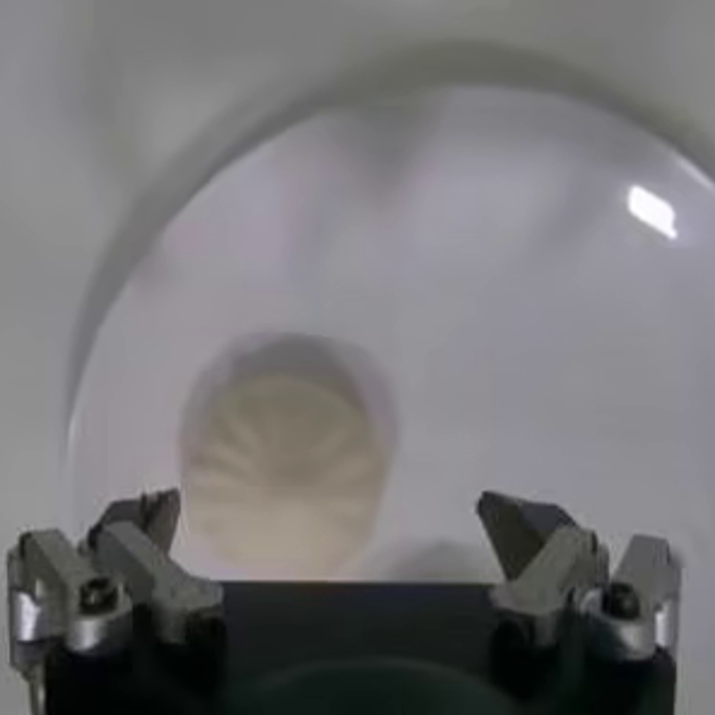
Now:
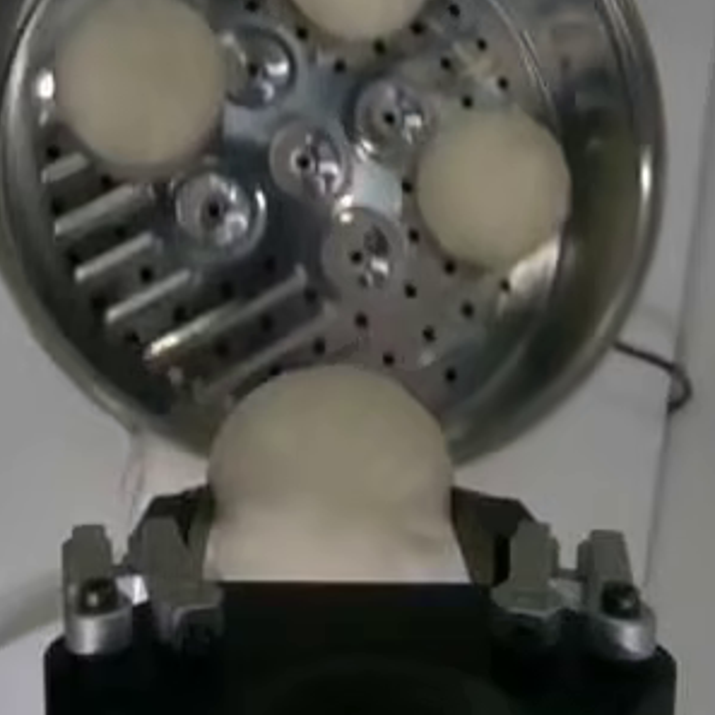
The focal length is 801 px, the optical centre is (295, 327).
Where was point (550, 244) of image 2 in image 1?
out of view
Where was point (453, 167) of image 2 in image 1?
out of view
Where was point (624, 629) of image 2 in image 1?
on the gripper
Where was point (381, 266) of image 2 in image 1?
out of view
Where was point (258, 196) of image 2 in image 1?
out of view
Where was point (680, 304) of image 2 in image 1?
out of view
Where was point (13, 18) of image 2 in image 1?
out of view
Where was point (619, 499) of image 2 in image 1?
out of view
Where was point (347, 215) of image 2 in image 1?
out of view
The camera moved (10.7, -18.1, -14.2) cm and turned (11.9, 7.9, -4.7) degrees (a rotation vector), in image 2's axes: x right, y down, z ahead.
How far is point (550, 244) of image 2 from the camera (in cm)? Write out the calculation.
In image 1: out of view, so can't triangulate
Depth ≈ 39.9 cm
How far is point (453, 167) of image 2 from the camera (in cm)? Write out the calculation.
In image 1: out of view, so can't triangulate
Depth ≈ 38.1 cm
